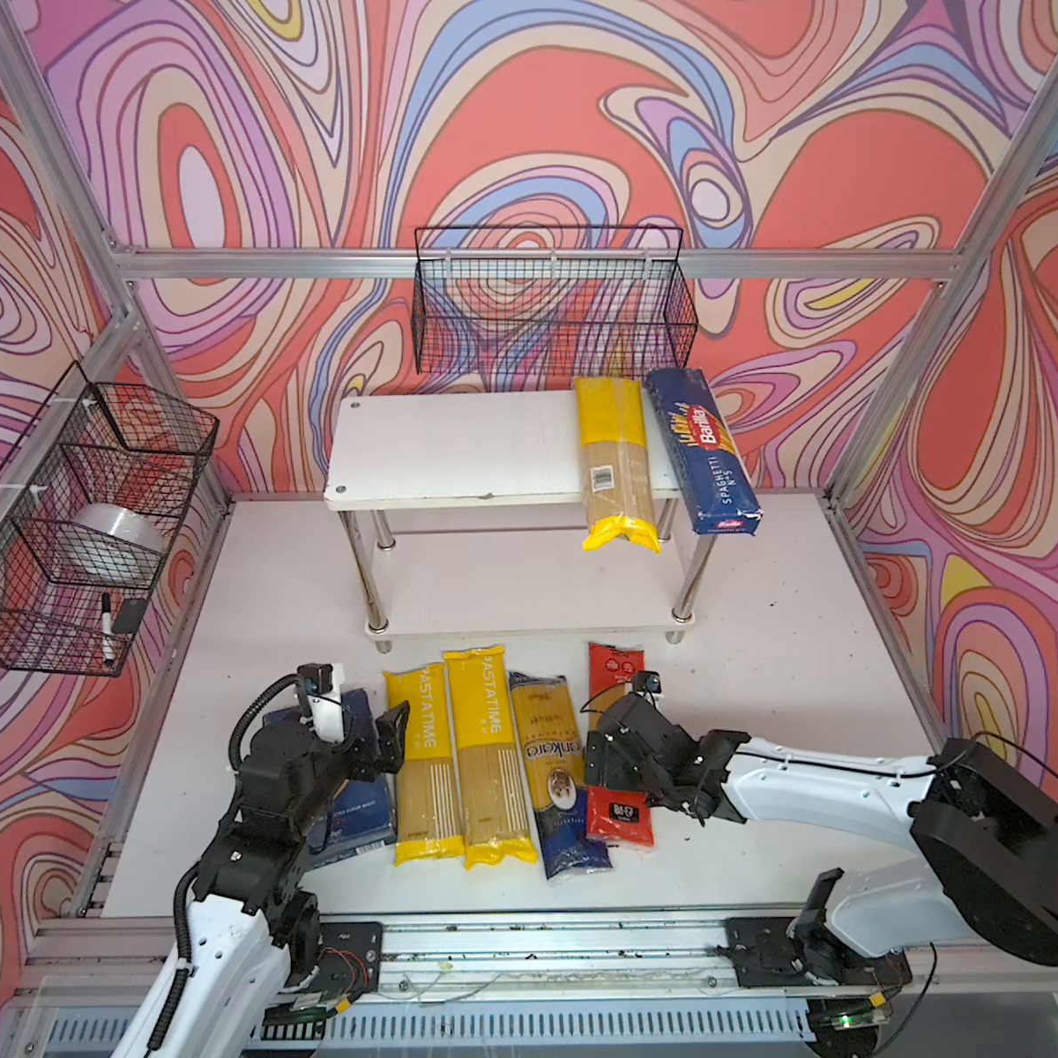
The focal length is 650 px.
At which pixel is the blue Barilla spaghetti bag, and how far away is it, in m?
(718, 508), 0.688 m
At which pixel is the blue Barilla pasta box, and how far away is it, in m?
(361, 815), 0.789 m
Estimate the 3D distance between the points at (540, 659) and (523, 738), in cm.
14.1
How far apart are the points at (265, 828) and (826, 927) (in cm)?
55.8
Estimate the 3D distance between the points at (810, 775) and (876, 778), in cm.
5.4
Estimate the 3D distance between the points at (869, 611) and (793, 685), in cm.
22.1
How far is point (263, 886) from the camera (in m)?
0.566
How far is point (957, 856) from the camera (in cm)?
43.1
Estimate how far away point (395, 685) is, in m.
0.968
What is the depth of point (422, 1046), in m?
0.696
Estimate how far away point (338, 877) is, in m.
0.817
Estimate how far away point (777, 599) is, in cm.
109.6
